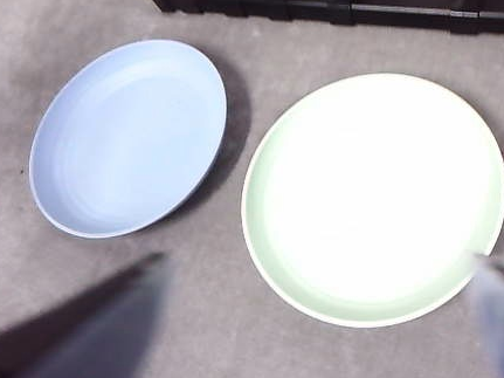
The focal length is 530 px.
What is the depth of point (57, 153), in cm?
50.1
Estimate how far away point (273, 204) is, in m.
0.437
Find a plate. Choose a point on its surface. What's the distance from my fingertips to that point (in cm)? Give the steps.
Where the fingertips would meet: pixel (329, 265), depth: about 13.4 cm
Plate: pixel (375, 187), depth: about 41.8 cm
Forward = object depth - fingertip depth = 41.8 - 13.4 = 28.4 cm
Right of the fingertips: about 3.7 cm
Down from the fingertips: about -0.6 cm
Distance = sqrt(forward^2 + right^2 + down^2) = sqrt(28.4^2 + 3.7^2 + (-0.6)^2) = 28.6 cm
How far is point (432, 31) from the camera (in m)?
0.465
